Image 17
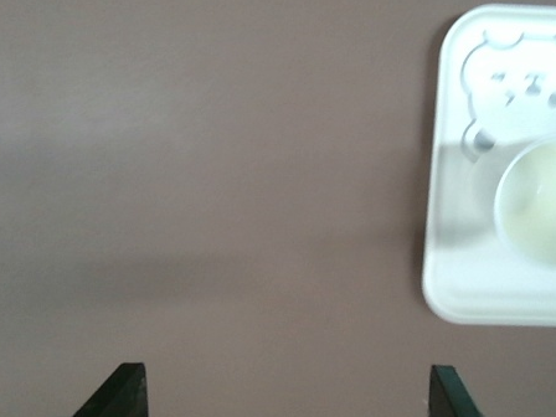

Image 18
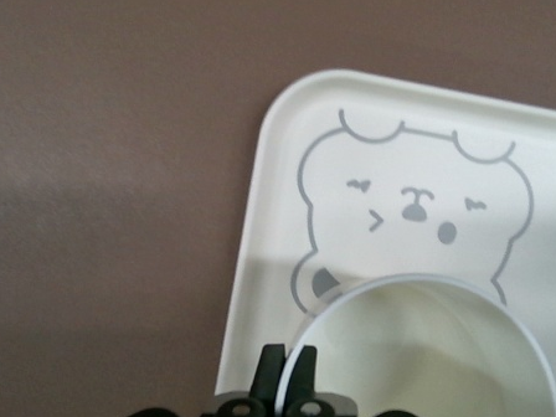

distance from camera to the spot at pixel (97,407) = 8.2 inches
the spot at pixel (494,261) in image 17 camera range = 13.5 inches
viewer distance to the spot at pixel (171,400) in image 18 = 8.2 inches
